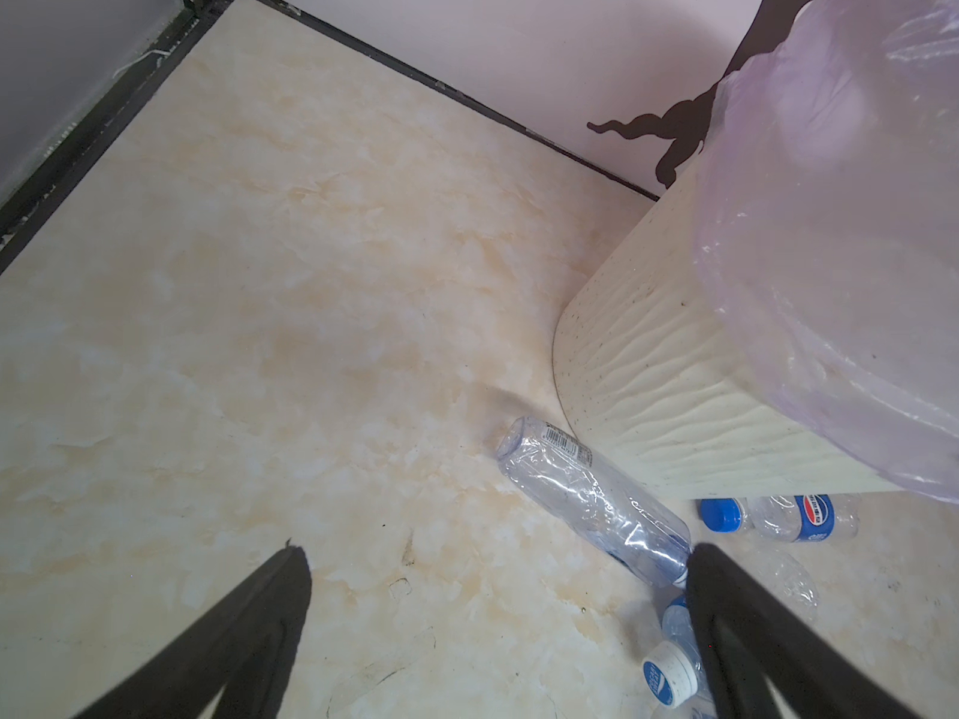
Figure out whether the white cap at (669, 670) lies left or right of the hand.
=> Right.
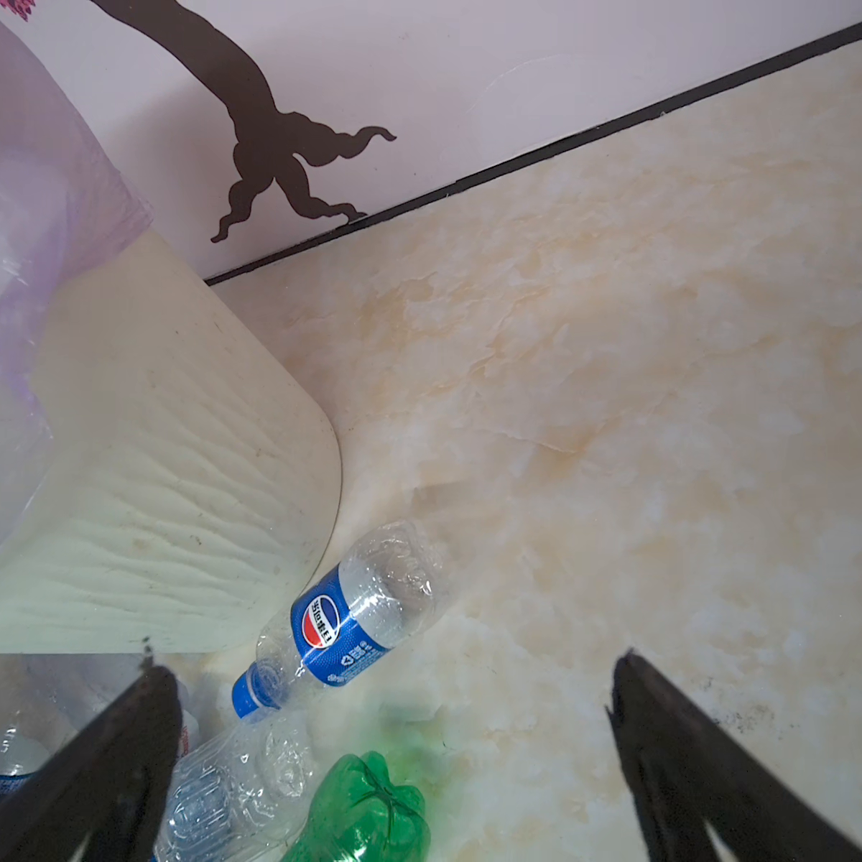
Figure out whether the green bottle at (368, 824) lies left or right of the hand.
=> Left.
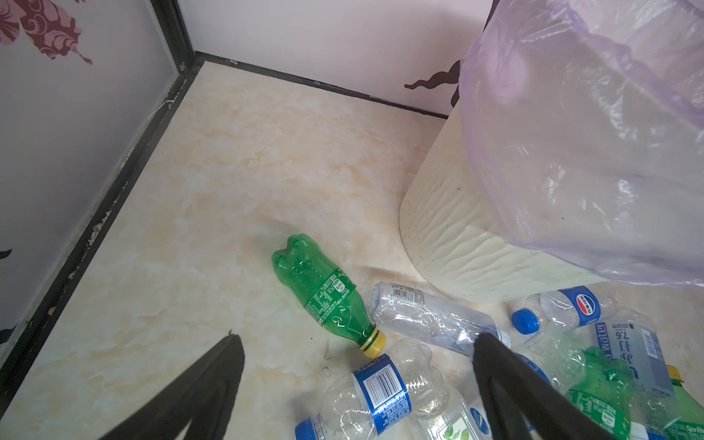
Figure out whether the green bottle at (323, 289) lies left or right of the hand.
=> Left.
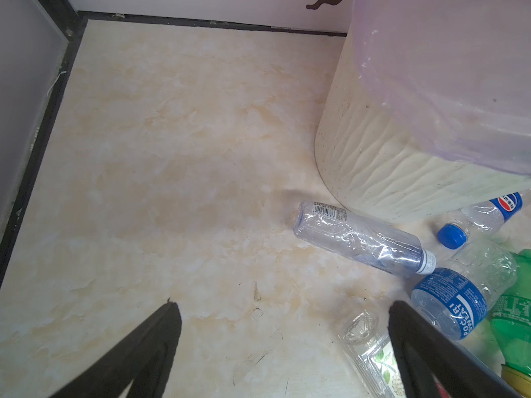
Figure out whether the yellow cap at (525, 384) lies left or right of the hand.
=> Right.
